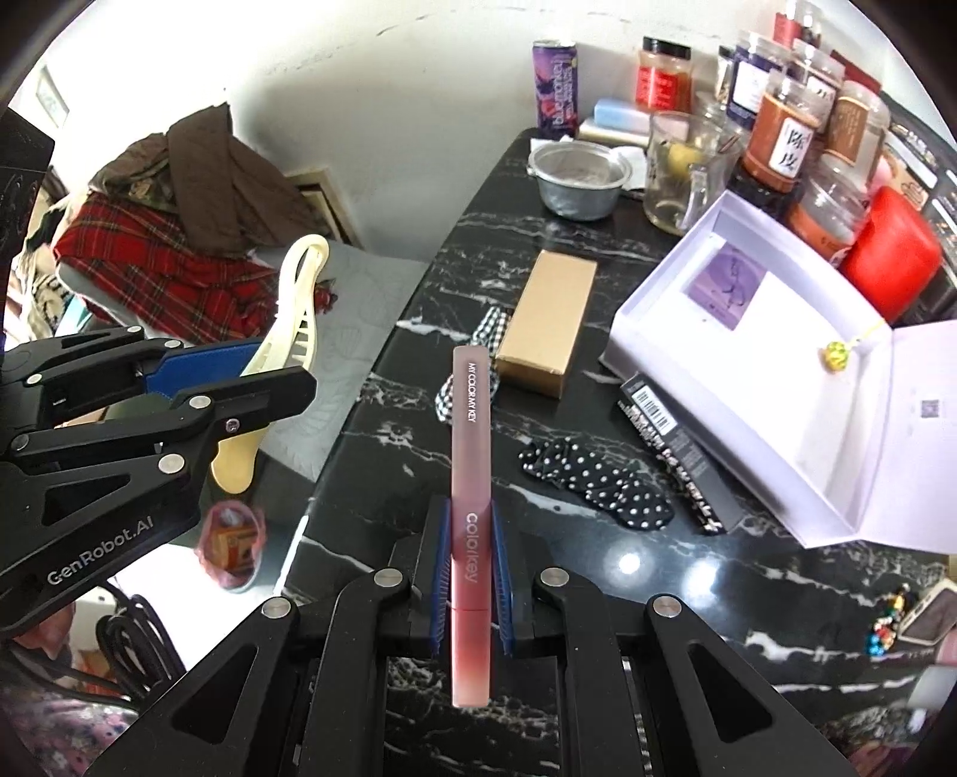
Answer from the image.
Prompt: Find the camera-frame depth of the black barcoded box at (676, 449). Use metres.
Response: 0.197 m

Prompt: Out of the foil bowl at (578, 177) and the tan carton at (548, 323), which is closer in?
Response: the tan carton

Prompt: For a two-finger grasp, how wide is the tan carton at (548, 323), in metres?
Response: 0.044 m

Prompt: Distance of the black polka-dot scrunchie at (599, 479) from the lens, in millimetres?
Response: 223 mm

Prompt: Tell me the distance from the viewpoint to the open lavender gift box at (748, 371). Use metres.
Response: 0.228 m

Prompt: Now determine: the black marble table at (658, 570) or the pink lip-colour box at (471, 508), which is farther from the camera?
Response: the black marble table

